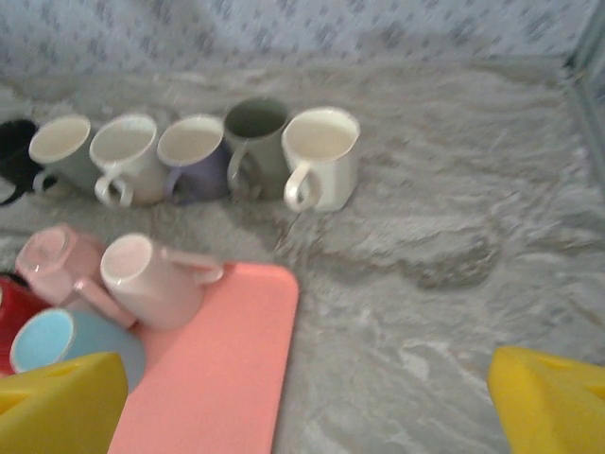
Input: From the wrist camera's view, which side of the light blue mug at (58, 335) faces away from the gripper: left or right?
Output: Left.
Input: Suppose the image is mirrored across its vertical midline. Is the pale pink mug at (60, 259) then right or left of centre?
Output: Right.
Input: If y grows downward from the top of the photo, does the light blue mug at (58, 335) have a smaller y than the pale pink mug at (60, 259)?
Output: No.
